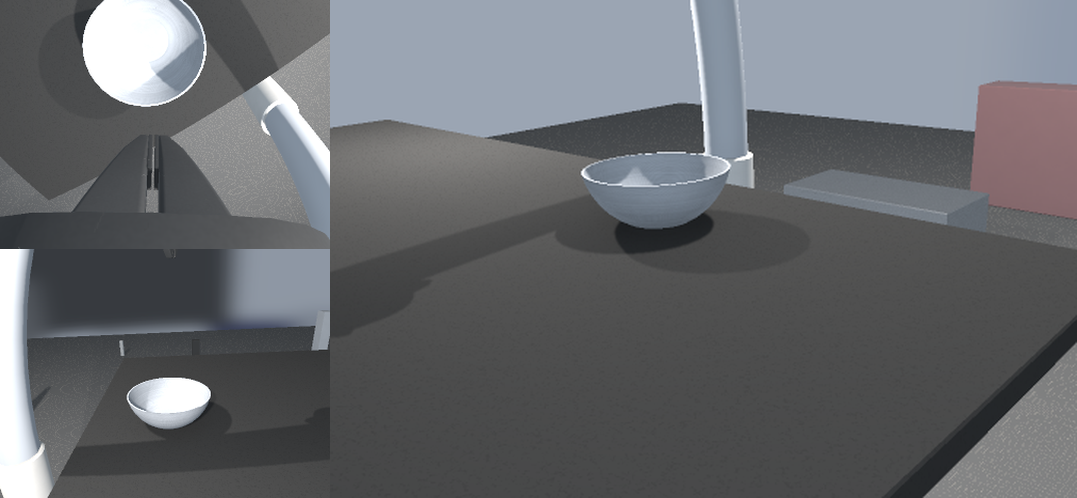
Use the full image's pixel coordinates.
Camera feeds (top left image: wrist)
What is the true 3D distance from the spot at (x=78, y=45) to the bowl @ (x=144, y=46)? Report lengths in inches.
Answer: Somewhere around 4.9 in.
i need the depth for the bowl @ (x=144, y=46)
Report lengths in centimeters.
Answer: I'd estimate 42.0 cm.
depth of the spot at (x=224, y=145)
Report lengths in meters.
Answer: It's 1.449 m away.
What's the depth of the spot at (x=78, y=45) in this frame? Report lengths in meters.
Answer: It's about 0.420 m away.
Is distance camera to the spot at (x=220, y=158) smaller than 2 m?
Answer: Yes
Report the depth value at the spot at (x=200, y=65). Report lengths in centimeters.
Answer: That's 37.6 cm.
